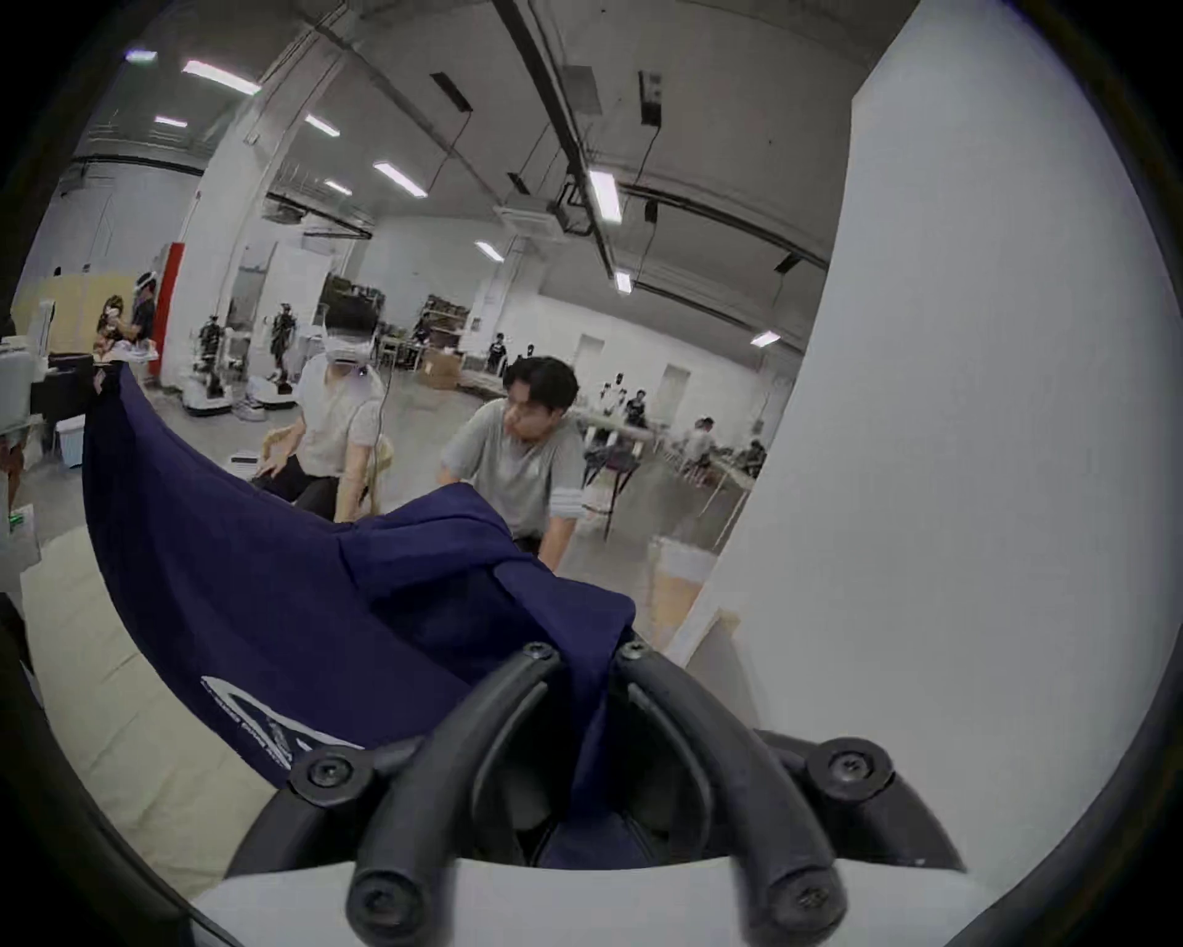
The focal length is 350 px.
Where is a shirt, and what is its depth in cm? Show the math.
Location: (532, 484)
Edges: (477, 410), (580, 515)
Size in the image = sqrt((580 - 477)^2 + (515 - 410)^2) = 147 px
Physical size: about 50.6 cm
Depth = focal length * physical size / size in the image = 350 * 50.6 / 147 = 120.5 cm
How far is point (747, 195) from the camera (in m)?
3.519
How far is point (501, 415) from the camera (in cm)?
114.6
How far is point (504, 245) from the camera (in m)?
7.073
